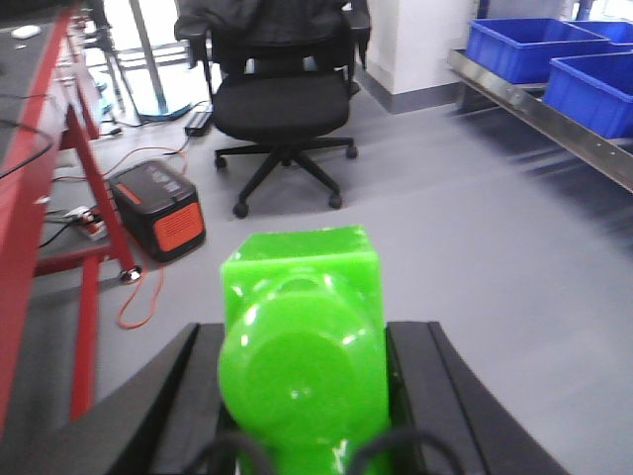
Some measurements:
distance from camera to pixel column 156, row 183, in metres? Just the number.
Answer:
1.701
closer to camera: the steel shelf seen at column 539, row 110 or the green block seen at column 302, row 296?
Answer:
green block
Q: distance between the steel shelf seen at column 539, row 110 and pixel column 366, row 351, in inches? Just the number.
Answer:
76.8
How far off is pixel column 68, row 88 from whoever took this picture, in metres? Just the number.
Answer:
1.279
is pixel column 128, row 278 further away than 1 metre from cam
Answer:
Yes
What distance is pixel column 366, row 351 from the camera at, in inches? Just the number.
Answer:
3.5
